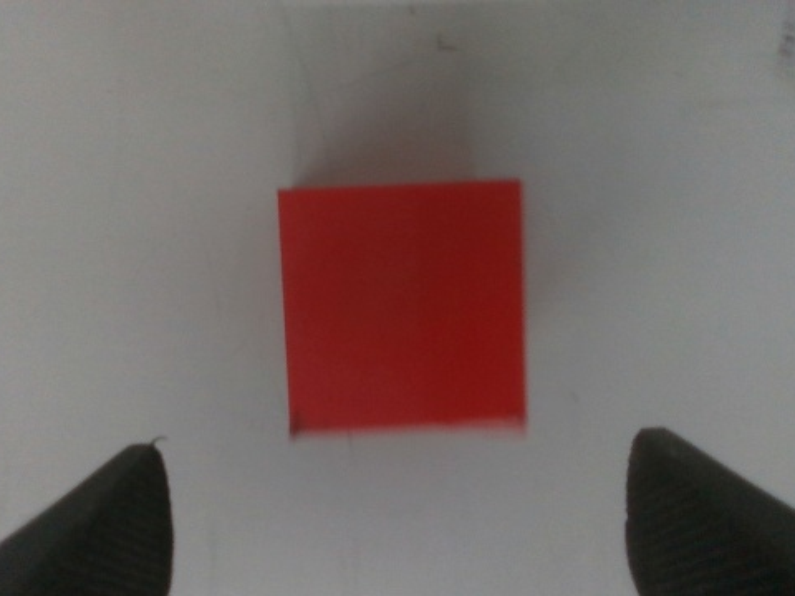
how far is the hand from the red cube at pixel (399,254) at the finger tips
4.8 cm
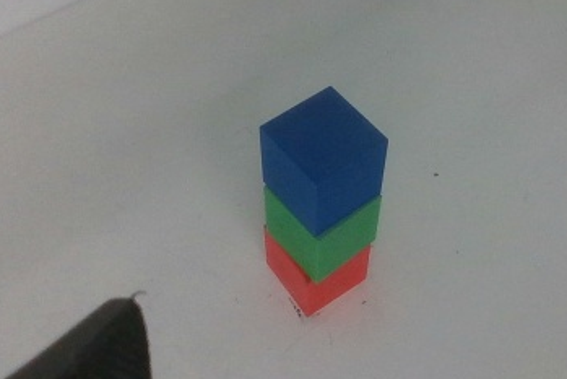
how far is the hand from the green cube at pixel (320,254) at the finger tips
31.1 cm
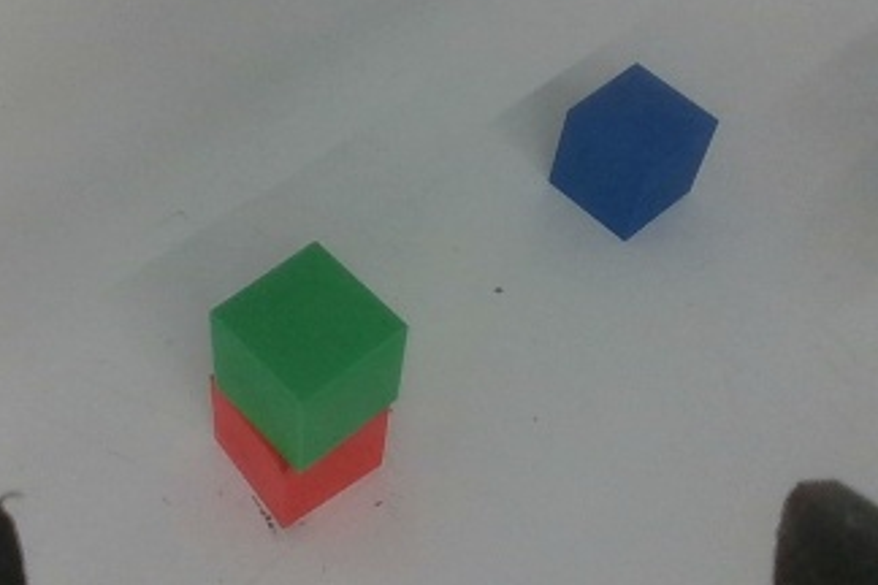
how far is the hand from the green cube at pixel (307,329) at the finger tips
30.4 cm
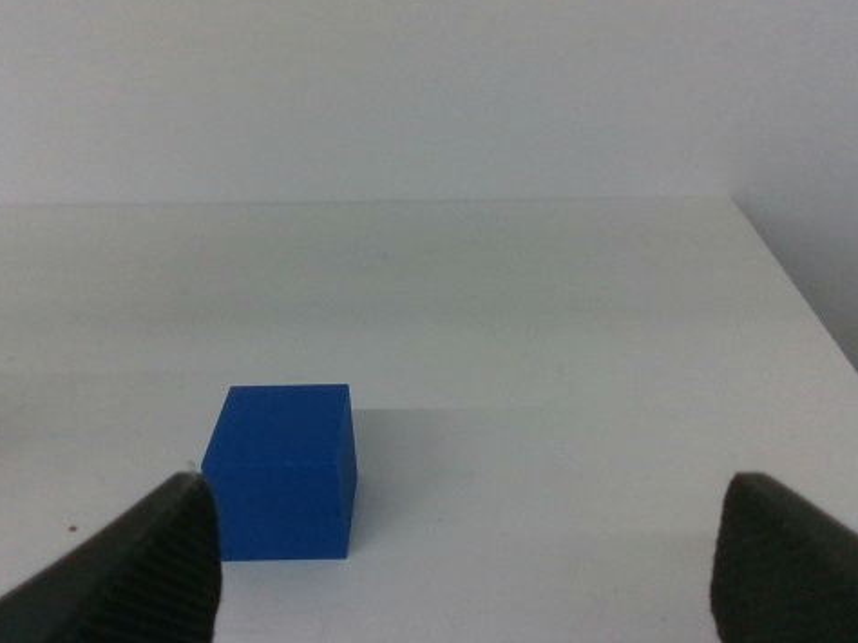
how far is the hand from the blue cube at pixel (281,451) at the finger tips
18.4 cm
